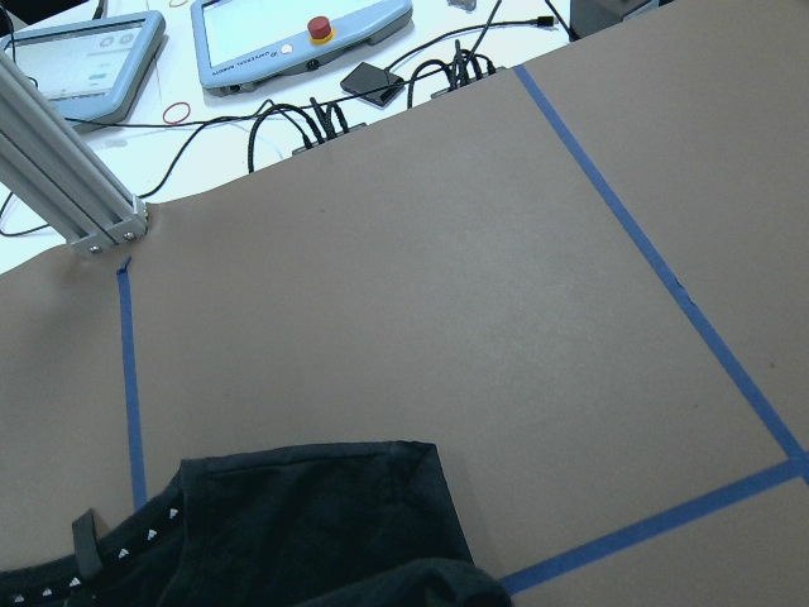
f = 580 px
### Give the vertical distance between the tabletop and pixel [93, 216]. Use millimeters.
It's 44 millimetres up.

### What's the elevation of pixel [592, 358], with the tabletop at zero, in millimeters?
Its height is 0 millimetres.

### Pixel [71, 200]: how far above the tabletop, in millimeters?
Its height is 66 millimetres.

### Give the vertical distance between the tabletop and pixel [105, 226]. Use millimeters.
It's 31 millimetres up.

